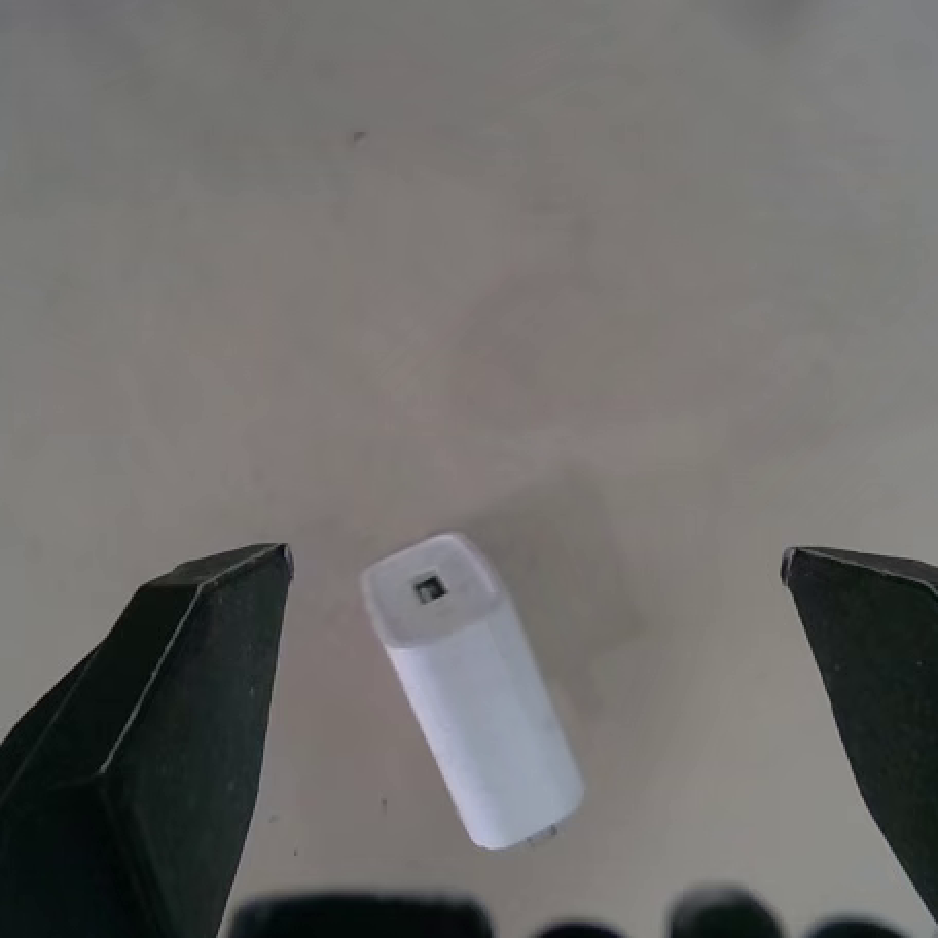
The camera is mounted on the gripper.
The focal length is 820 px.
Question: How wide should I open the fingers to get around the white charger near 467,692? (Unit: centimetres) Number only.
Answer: 2.0

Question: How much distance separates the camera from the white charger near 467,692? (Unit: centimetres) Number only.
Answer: 12.5

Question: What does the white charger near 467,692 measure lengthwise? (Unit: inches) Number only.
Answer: 2.1

